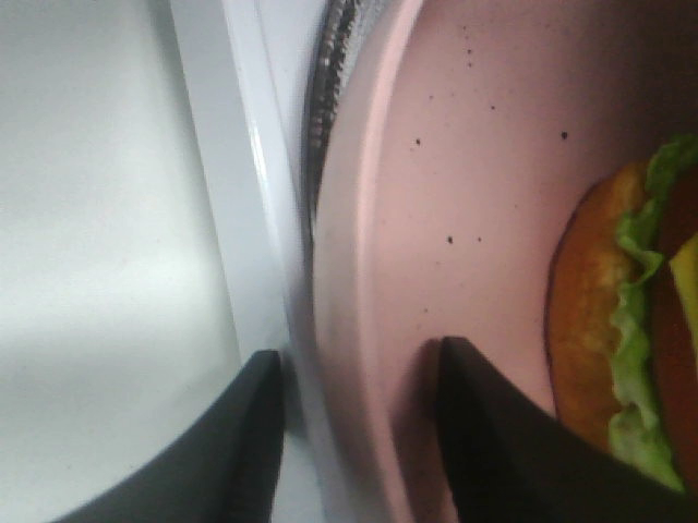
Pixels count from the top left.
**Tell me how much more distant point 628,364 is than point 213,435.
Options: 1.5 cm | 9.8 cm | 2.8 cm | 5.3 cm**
5.3 cm

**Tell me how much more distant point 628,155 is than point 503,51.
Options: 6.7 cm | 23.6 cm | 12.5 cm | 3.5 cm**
3.5 cm

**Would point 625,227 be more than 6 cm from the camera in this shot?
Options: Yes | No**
Yes

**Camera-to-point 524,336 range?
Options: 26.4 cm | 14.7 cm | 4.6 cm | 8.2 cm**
14.7 cm

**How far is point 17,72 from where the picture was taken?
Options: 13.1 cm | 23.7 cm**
13.1 cm

